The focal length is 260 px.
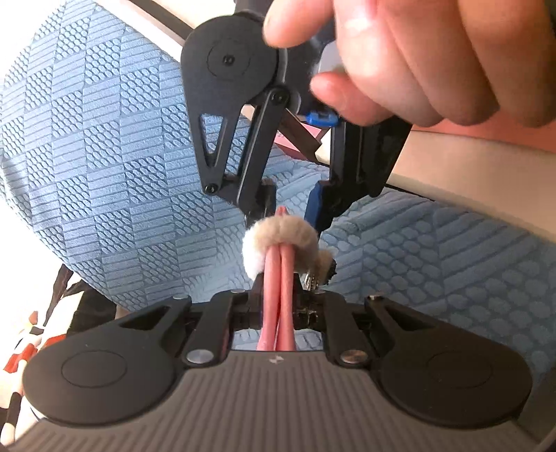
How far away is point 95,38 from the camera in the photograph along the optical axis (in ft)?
0.747

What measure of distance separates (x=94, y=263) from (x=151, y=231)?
9.6 cm

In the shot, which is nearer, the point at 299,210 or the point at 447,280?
the point at 447,280

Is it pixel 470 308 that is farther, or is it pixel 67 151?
pixel 67 151

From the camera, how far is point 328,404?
0.041 metres

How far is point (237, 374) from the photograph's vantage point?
0.168 ft

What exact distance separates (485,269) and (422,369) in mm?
121

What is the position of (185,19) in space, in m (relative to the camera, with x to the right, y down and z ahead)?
(-0.119, -0.265, 0.267)

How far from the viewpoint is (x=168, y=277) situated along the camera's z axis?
1.004 ft

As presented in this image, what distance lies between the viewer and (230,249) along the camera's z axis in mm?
321

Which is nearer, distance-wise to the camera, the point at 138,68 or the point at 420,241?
the point at 420,241

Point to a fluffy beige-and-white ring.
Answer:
(254, 254)

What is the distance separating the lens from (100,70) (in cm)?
24.5

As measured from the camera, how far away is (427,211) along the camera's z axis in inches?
6.95

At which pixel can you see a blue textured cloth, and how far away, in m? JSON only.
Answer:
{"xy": [104, 156], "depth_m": 0.270}

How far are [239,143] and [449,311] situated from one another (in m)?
0.275

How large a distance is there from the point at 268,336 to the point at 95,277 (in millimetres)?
300

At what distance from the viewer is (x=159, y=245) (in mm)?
294

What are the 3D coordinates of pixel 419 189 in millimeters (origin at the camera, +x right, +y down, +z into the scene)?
(144, -22, 221)
